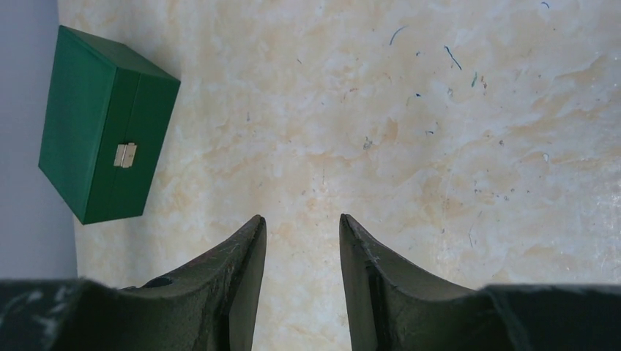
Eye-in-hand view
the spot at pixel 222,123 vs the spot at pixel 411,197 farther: The spot at pixel 222,123.
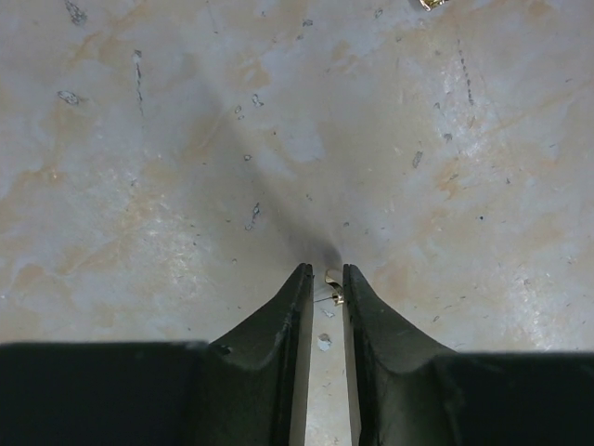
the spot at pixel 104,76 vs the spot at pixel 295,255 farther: The spot at pixel 295,255.
